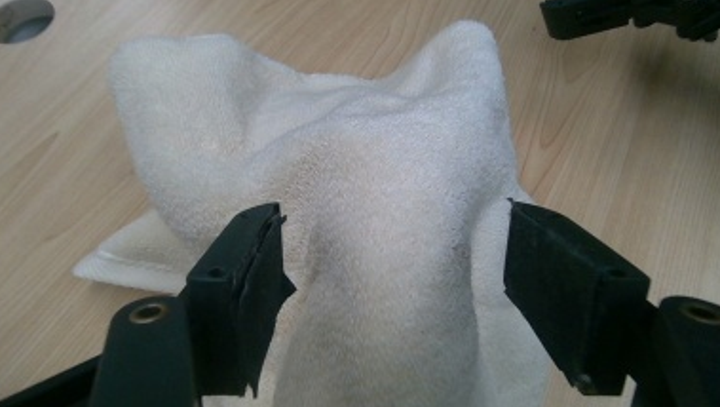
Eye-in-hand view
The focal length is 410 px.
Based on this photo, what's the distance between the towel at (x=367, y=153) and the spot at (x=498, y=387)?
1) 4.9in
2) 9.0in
1)
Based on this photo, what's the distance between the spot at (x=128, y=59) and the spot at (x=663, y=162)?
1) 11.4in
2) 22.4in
1)
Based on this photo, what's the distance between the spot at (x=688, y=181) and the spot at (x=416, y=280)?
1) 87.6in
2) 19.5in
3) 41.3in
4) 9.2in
4)
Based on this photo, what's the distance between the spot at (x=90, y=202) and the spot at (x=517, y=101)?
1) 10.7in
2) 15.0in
1)
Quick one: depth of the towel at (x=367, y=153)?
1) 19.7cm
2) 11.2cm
2)
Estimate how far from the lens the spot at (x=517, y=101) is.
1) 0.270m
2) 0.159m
1)
